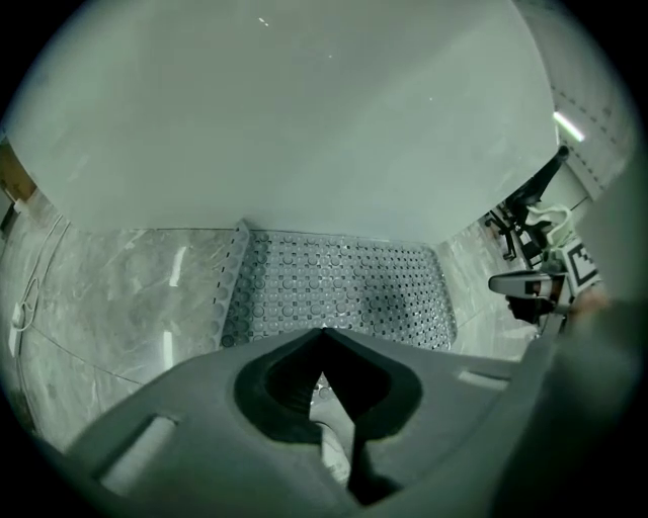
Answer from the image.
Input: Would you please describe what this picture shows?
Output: A fisheye view past a gripper's dark-tipped jaws shows a large, smooth, pale surface above a grey bumpy mat with holes on a shiny marbled floor, with a cable on the left and some equipment with a black-and-white marker on the right.
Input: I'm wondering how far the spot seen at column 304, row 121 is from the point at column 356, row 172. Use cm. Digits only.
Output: 11.6
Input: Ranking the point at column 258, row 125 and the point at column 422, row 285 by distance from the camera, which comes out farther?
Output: point at column 422, row 285
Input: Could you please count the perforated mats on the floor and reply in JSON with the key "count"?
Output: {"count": 1}
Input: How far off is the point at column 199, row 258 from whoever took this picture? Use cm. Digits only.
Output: 27.2
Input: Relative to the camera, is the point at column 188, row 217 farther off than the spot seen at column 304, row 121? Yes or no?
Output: Yes.
